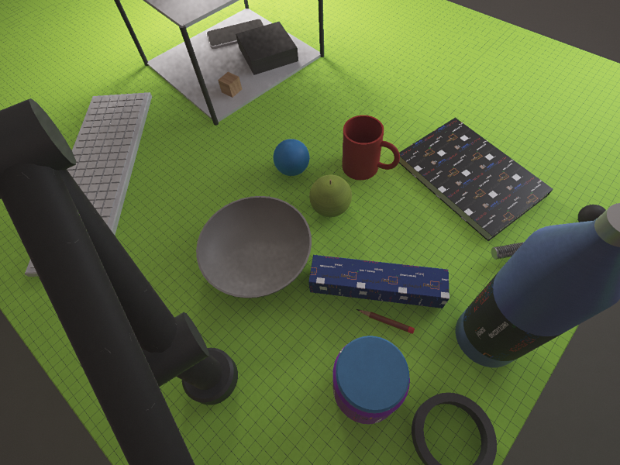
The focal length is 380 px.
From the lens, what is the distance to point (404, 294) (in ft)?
1.818

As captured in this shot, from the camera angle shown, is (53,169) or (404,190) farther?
(404,190)

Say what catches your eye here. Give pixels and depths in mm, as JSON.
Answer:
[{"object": "ball", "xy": [291, 157], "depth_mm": 670}, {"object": "phone", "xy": [229, 33], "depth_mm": 945}, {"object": "box", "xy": [380, 281], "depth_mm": 561}, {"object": "block", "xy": [230, 84], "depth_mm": 811}]

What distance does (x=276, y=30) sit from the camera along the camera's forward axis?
2.932ft

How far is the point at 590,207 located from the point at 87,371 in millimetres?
708

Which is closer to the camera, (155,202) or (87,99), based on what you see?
(155,202)

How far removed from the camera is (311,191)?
639 millimetres

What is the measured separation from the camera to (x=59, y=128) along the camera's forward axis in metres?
0.826

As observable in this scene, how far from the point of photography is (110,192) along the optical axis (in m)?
0.705

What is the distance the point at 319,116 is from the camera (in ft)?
2.627

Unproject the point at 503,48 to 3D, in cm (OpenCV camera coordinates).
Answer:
(44.4, -42.3, 88.2)

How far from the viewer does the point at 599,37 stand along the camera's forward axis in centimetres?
200.5

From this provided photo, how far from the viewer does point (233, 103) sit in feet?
2.712

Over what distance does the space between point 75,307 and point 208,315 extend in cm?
32.4

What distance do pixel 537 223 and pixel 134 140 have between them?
0.766 metres

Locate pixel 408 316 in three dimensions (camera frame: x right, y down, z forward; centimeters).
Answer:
(14.7, 12.6, 57.4)

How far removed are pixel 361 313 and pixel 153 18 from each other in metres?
0.959

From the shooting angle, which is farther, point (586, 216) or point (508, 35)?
point (508, 35)
